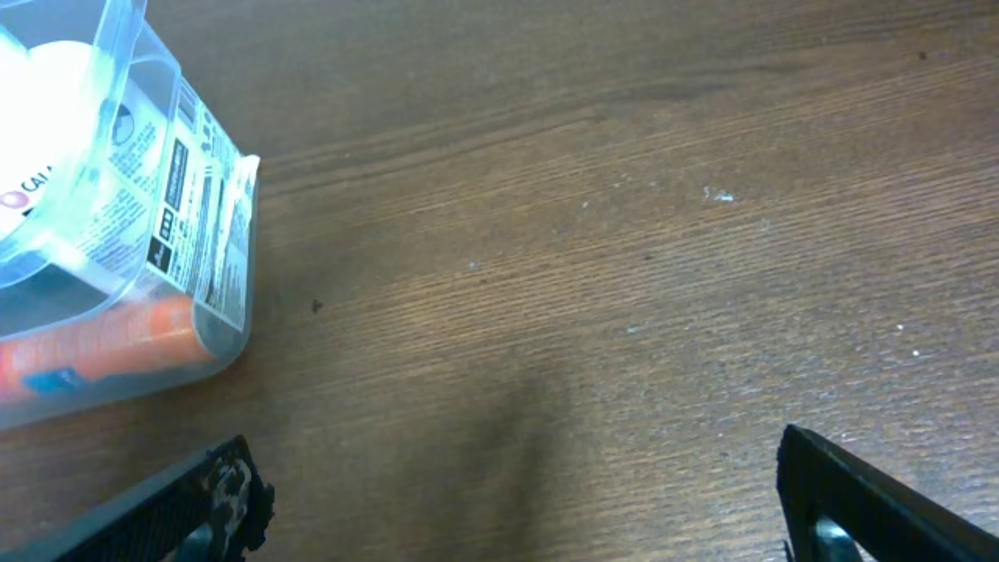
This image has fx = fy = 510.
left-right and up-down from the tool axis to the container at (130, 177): 110 mm left; 36 mm up
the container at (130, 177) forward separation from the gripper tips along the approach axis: 77 mm
